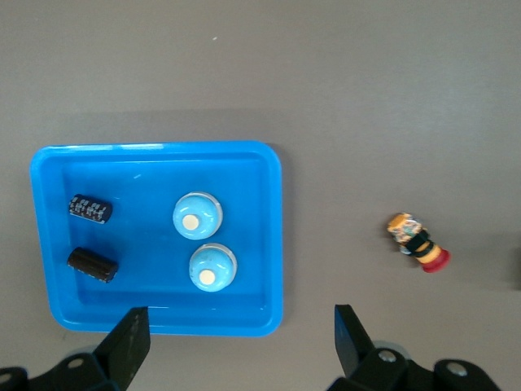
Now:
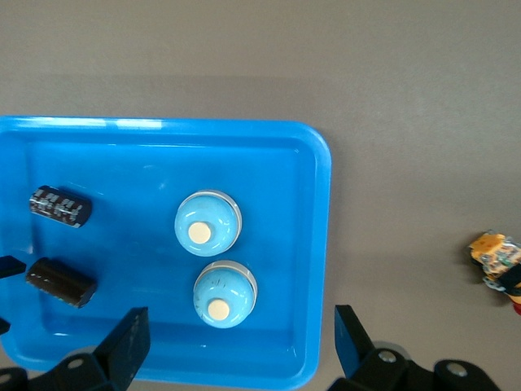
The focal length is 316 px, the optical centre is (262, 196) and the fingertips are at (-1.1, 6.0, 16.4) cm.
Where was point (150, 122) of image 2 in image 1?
[151, 145]
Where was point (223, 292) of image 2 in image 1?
[210, 265]
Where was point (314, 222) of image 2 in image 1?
[272, 211]
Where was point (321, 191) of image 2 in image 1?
[274, 189]
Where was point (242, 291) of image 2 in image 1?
[224, 264]
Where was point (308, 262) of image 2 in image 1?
[270, 240]
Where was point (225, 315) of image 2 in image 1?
[211, 281]
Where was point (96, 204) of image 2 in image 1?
[115, 206]
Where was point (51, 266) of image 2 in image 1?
[84, 253]
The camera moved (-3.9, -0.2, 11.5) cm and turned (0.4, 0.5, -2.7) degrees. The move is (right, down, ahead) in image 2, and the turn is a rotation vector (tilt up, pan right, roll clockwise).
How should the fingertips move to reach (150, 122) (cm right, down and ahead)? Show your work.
Match in image 1: (151, 145)
Lens distortion: small
Corrected for the turn = (151, 145) rotated by (-0.4, -0.5, 2.7) degrees = (151, 142)
Disparity in y = 142 − 122 = 20 px
Pixels from centre = 142 − 196 = -54 px
Depth = (focal length × move down − pixels from centre × move ahead) ÷ disparity = (316 × (-0.2) − (-54) × 11.5) ÷ 20 = (-63.2 − (-621)) ÷ 20 = 557.8 ÷ 20 = 27.9 cm
Right of the camera = (x − centre x) × depth ÷ focal length = (150 − 262) × 27.9 ÷ 316 = -9.9 cm
Down from the camera = (y − centre y) × depth ÷ focal length = (122 − 196) × 27.9 ÷ 316 = -6.5 cm
From the fingertips = (right, down, depth) − fingertips = (-9.9, -6.5, 27.9) − (-1.1, 6.0, 16.4) = (-8.8, -12.5, 11.5) cm
Between the fingers? no
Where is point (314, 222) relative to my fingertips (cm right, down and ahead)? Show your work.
Match in image 1: (272, 211)
Lens distortion: small
Corrected for the turn = (272, 211) rotated by (-0.4, -0.5, 2.7) degrees = (268, 214)
Disparity in x = 268 − 314 = -46 px
Pixels from centre = 268 − 262 = 6 px
Depth = (focal length × move right − pixels from centre × move ahead) ÷ disparity = (316 × (-3.9) − 6 × 11.5) ÷ (-46) = (-1232.4 − 69) ÷ (-46) = -1301.4 ÷ (-46) = 28.3 cm
Right of the camera = (x − centre x) × depth ÷ focal length = (314 − 262) × 28.3 ÷ 316 = 4.7 cm
Down from the camera = (y − centre y) × depth ÷ focal length = (222 − 196) × 28.3 ÷ 316 = 2.3 cm
From the fingertips = (right, down, depth) − fingertips = (4.7, 2.3, 28.3) − (-1.1, 6.0, 16.4) = (5.8, -3.7, 11.9) cm
Between the fingers? no
